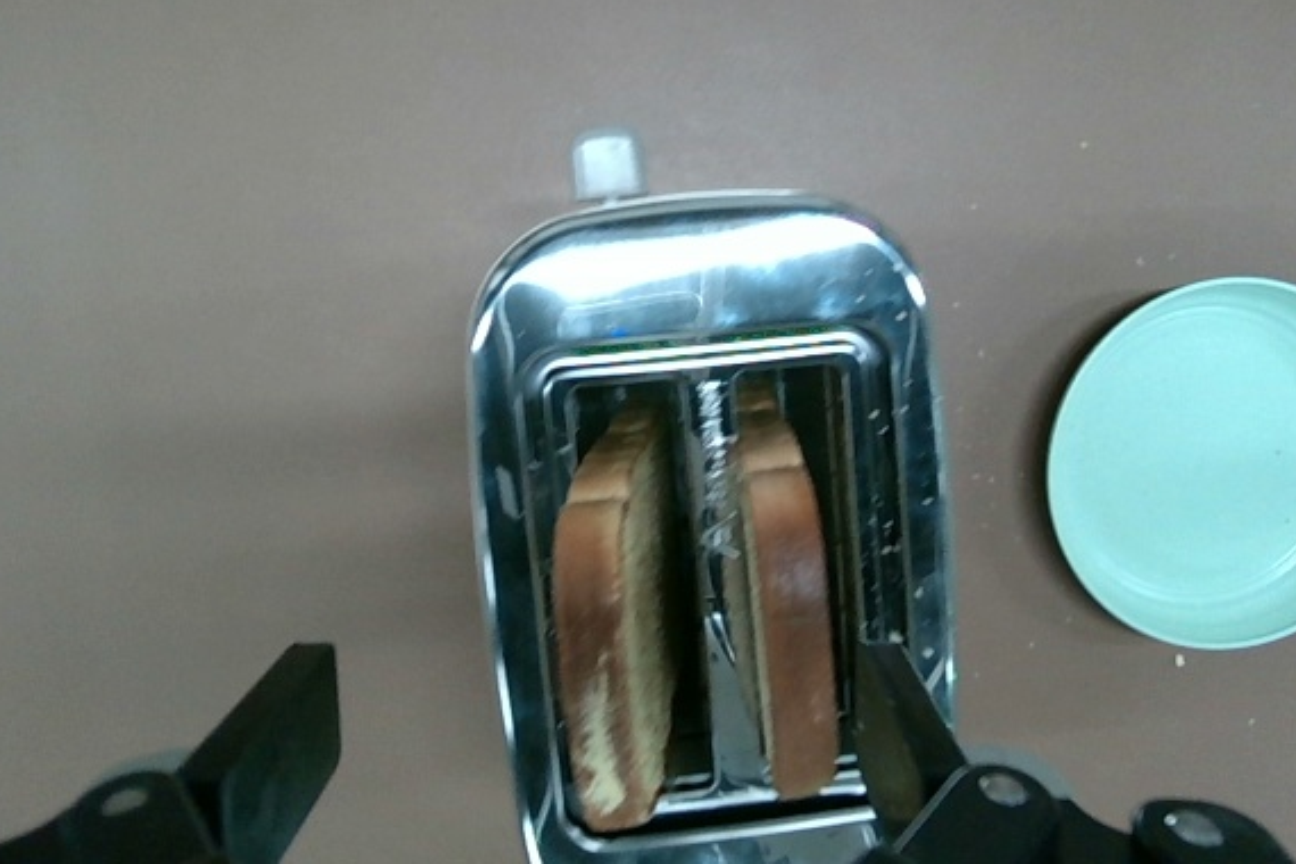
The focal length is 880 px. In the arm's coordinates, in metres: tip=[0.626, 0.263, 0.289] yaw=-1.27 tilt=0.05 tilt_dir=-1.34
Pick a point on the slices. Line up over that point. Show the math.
Slices: at (626, 640)
Going straight down, the gripper lands at: (605, 530)
Gap right in the image: about 0.006 m
Gap up in the image: about -0.029 m
Image right, in the arm's axes = (cos(yaw), sin(yaw)) = (cos(-1.27), sin(-1.27)) = (0.296, -0.955)
Image up, in the arm's axes = (-sin(yaw), cos(yaw)) = (0.955, 0.296)
Move = gap right * image right + gap up * image up = 0.006 * (0.296, -0.955) + (-0.029) * (0.955, 0.296) = (-0.026, -0.014) m
Goal = tip + move = (0.626, 0.263) + (-0.026, -0.014) = (0.600, 0.249) m
Distance to move = sqrt((-0.026)^2 + (-0.014)^2) = 0.030 m
Lined up already (within 0.02 m)? 0.030 >= 0.02, so no
